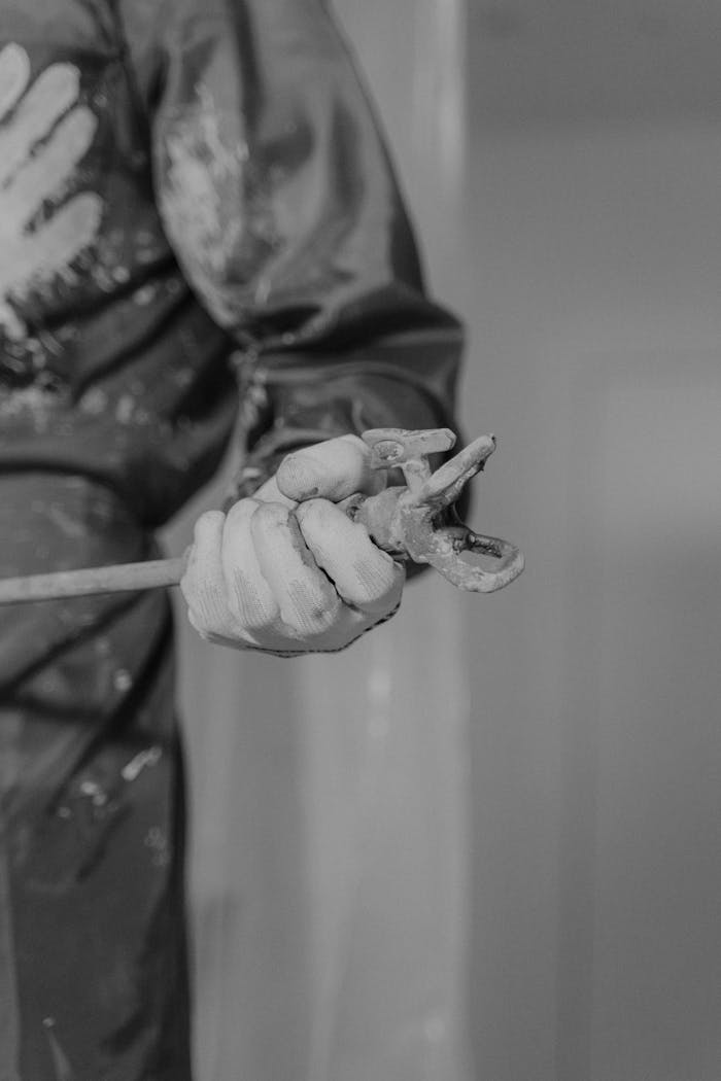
(1) Could you estimate how far the white work glove is from the camera?
Solution: 1.00 m
(2) Could you estimate how far the spot at (x=260, y=58) is from the camera?
Solution: 1.26 m
(3) Could you estimate how far the spot at (x=283, y=534) is from the camera?
Solution: 1.01 m
